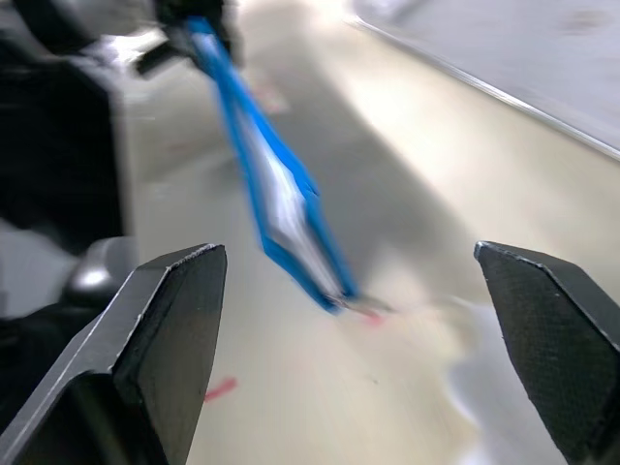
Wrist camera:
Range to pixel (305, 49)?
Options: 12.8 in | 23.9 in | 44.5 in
12.8 in
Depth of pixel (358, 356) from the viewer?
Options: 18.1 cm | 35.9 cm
18.1 cm
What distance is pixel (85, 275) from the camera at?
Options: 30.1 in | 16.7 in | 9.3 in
16.7 in
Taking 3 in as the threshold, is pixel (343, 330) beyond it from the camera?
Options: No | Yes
Yes
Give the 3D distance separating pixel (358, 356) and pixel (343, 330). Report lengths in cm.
1.5 cm.
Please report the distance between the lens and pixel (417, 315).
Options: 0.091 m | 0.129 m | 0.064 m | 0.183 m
0.183 m
